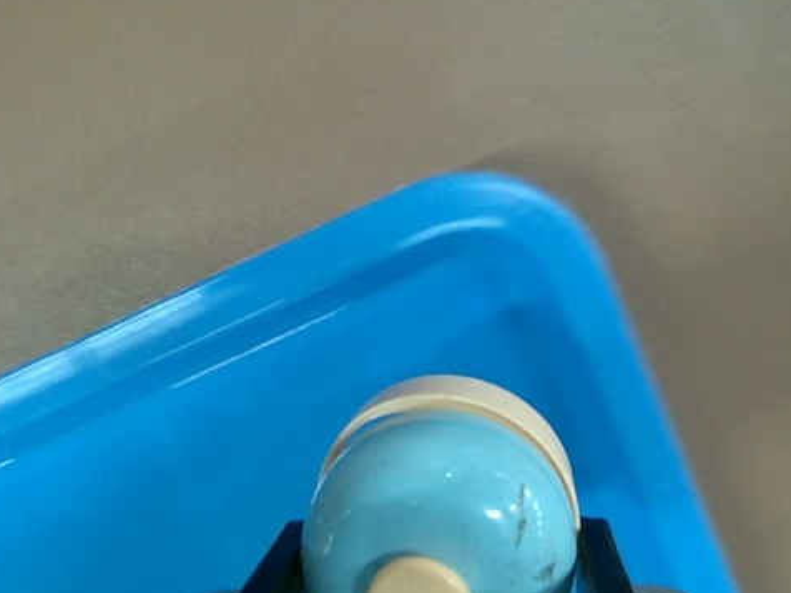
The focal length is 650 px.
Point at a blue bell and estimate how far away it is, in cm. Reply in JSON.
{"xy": [444, 552], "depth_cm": 11.6}
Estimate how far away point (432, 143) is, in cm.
18.7
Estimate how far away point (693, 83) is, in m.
0.186
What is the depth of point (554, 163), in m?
0.190
